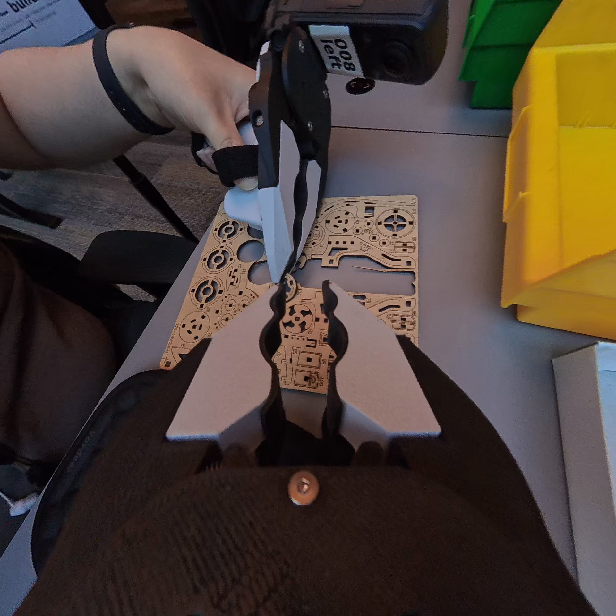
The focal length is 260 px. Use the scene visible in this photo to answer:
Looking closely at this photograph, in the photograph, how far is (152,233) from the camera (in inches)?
16.43

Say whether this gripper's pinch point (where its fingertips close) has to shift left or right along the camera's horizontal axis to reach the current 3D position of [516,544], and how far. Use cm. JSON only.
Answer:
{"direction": "right", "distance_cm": 3.9}

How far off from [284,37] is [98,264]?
0.430m

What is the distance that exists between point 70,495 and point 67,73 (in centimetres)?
31.0

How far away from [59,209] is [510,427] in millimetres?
2241

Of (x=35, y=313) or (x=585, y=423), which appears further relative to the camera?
(x=35, y=313)

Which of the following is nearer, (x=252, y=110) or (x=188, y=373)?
(x=188, y=373)

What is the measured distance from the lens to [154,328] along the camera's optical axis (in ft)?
0.694

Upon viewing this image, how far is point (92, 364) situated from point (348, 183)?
0.343 metres

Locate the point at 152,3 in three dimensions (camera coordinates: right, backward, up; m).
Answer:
(-1.418, -2.358, 2.782)

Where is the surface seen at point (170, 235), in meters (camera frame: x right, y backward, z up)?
(-0.217, -0.407, 0.113)

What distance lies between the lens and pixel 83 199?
1.558 m

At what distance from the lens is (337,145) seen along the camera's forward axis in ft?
0.855

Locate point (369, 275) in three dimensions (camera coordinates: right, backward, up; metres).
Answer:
(0.046, -0.195, 0.025)

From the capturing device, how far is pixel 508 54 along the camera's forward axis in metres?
0.216

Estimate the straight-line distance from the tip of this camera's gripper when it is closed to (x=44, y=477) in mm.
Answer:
294

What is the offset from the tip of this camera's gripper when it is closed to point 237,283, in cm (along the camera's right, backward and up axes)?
(-5.6, -5.8, 0.7)

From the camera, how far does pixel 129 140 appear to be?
0.251 meters

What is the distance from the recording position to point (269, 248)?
17.9 cm

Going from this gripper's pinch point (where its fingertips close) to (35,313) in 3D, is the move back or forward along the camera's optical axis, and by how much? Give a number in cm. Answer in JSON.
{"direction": "forward", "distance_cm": 11.7}

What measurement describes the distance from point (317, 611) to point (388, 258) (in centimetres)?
18.8

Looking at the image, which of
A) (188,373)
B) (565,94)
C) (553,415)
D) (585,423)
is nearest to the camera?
(188,373)

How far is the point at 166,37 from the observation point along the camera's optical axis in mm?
176

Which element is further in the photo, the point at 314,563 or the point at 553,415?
the point at 553,415

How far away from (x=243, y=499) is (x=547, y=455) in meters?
0.166

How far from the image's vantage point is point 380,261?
196 millimetres

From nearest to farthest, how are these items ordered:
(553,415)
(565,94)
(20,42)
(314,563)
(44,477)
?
(314,563), (553,415), (565,94), (44,477), (20,42)
